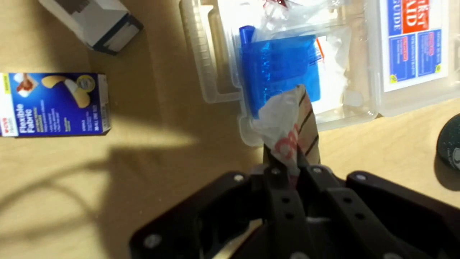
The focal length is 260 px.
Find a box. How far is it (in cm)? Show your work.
Location: (53, 103)
Opposite edges: (55, 73), (55, 135)
Span in pixels = 135 - 73 = 62 px
Physical span ≈ 7.1 cm
Distance from the camera = focal length × physical span / span in pixels = 260 × 7.1 / 62 = 29.8 cm
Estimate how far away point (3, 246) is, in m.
0.353
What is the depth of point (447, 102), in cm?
40.2
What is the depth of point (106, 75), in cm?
33.0
